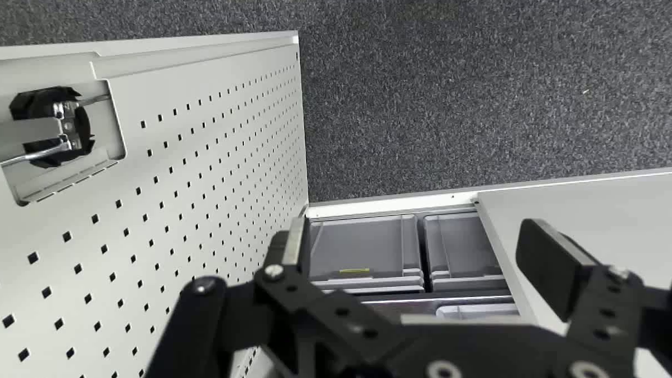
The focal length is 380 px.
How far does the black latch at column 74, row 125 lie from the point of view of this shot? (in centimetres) 38.2 centimetres
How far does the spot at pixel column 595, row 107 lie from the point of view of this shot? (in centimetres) 122.5 centimetres
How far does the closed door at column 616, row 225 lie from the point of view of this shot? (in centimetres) 102.2 centimetres
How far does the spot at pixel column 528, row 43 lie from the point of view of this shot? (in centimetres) 118.0 centimetres
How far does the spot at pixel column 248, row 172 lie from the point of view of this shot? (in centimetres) 85.2 centimetres
